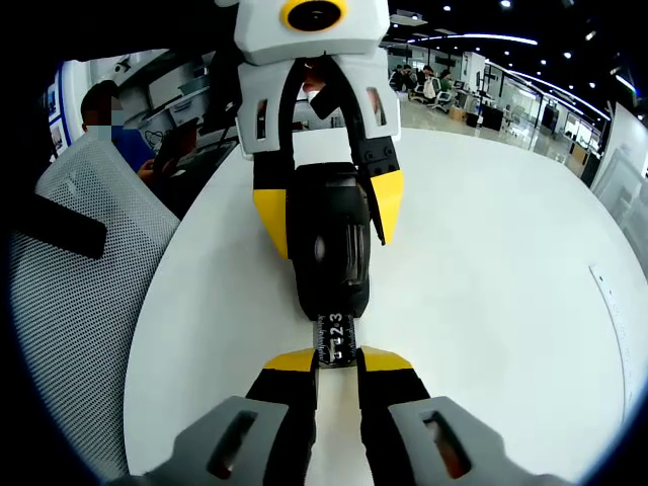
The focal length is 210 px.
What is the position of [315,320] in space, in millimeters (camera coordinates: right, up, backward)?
(-10, -47, -135)

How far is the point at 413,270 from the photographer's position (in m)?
0.168

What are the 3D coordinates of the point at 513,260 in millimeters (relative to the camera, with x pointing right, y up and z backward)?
(191, -12, -165)

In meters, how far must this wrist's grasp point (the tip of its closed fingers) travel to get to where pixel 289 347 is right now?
0.033

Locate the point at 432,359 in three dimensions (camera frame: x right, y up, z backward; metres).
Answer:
(0.068, -0.074, -0.119)

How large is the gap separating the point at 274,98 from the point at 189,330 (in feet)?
0.586

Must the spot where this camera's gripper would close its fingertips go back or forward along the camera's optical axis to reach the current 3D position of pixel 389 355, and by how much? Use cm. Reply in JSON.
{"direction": "back", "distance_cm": 3.3}

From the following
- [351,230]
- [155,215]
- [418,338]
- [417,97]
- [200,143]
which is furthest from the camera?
[417,97]

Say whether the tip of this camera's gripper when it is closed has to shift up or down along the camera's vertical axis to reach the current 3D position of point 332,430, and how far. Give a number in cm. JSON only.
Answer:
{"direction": "down", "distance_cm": 4.6}

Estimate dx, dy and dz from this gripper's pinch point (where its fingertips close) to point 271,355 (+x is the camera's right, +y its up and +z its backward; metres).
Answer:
(-0.044, -0.010, -0.003)

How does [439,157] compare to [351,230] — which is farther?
[439,157]

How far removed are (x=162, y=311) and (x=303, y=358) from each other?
6.17 inches

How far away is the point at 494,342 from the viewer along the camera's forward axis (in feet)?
0.384

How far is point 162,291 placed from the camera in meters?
0.164

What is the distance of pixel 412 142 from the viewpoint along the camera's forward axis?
362 mm

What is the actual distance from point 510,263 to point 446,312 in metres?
0.105

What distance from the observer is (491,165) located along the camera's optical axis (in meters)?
0.312

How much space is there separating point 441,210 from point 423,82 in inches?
200.74

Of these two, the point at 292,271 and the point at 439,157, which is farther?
the point at 439,157

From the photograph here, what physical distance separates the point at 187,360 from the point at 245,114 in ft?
0.580

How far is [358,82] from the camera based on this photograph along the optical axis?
96 mm

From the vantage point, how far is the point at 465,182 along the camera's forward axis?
261 mm

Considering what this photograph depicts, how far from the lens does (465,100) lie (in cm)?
286.4

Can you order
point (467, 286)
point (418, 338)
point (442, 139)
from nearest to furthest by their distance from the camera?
1. point (418, 338)
2. point (467, 286)
3. point (442, 139)

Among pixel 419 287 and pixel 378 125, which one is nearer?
pixel 378 125

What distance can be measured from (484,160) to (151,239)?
575mm

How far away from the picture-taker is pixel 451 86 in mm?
2955
